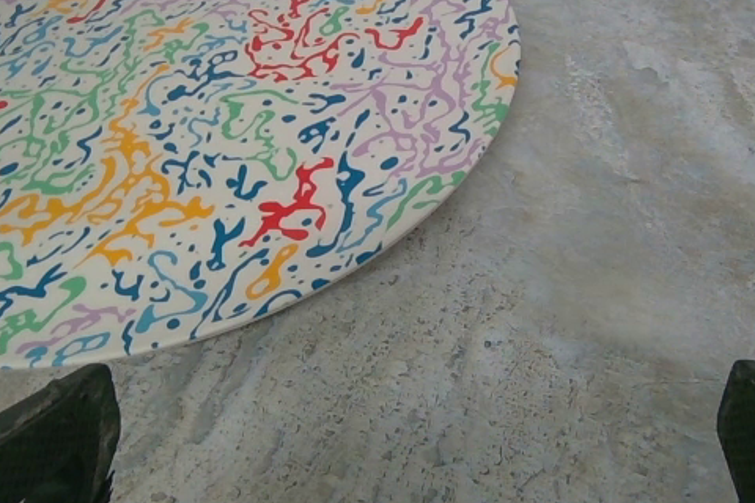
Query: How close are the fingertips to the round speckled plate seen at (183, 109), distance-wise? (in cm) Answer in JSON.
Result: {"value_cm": 15.0}
